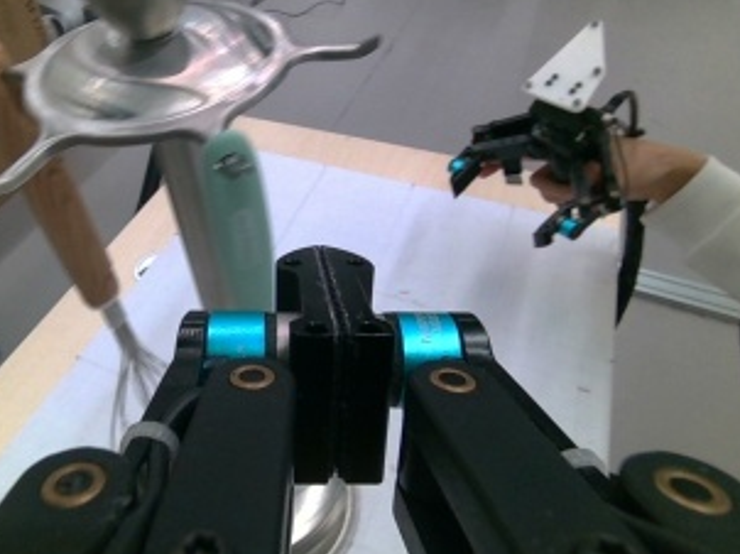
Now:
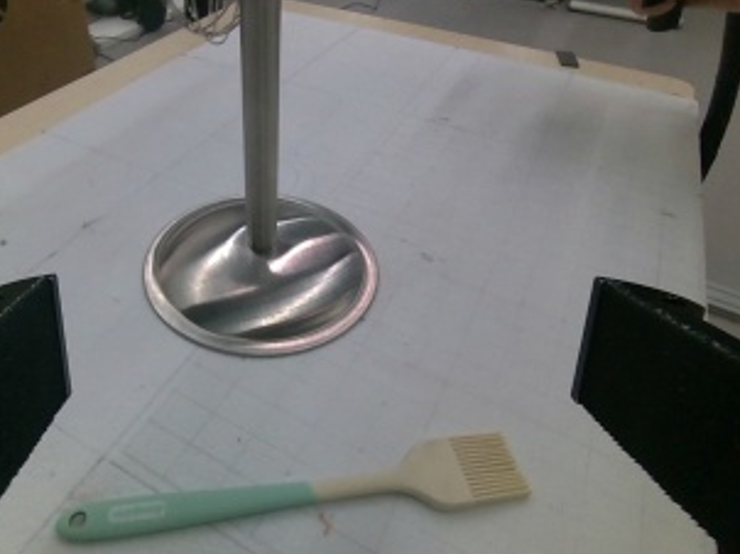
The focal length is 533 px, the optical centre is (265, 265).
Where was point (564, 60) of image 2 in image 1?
[508, 176]
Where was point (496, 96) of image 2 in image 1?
[446, 252]
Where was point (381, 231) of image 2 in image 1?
hidden
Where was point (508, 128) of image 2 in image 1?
[457, 295]
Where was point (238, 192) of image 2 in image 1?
hidden
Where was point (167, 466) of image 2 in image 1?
out of view
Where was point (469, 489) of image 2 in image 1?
out of view
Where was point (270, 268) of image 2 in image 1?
hidden
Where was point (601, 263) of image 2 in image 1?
hidden
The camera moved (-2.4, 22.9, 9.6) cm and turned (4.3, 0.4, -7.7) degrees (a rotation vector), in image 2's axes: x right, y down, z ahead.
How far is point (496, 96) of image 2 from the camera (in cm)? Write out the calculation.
Same point in image 1: (446, 252)
Lens distortion: small
With the camera's turn undone = (446, 252) rotated by (-4.3, -0.4, 7.7) degrees = (440, 316)
Shift in y = 316 - 96 = 220 px
Pixels from centre = 316 - 265 = 51 px
Depth = (focal length · move down - pixels from centre · move ahead) / shift = (533 · 22.9 - 51 · 9.6) / 220 = (12205.7 - 489.6) / 220 = 11716.1 / 220 = 53.3 cm
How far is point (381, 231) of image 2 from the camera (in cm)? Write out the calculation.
Same point in image 1: hidden, so can't triangulate
Depth by eye ≈ 36.8 cm
